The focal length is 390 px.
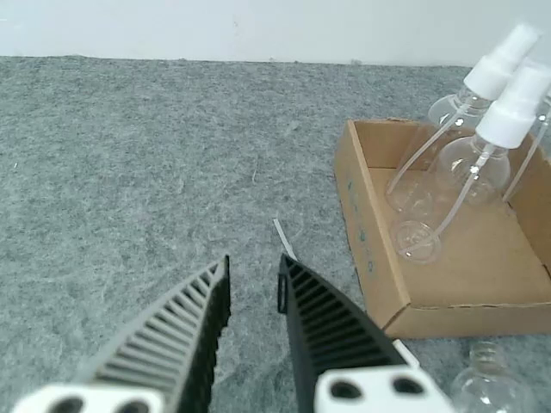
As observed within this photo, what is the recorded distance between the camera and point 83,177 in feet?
1.011

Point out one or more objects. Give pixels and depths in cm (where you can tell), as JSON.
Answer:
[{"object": "uncapped clear bottle", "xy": [488, 385]}, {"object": "cardboard box", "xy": [366, 242], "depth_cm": 26.2}, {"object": "thin white tube", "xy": [284, 237], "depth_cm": 29.3}]

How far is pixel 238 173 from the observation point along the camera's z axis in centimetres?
33.1

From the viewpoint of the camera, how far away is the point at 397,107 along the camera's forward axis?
421 millimetres

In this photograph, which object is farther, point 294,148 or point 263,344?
point 294,148

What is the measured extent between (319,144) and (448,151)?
149 mm

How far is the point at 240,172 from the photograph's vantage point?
331mm

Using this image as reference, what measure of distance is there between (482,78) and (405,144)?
0.336 feet

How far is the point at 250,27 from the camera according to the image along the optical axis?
1.364 ft

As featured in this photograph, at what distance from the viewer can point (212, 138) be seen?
0.355m

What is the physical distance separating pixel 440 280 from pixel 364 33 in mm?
296

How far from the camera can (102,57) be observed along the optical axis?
0.415 meters

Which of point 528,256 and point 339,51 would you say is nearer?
point 528,256

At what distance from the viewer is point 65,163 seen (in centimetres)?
31.5

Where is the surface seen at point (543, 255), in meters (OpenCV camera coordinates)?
(0.209, 0.036, 0.303)

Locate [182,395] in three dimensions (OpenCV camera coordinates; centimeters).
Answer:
(-1.8, 3.6, 7.6)

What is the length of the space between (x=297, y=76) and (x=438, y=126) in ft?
0.703

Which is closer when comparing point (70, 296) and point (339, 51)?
point (70, 296)
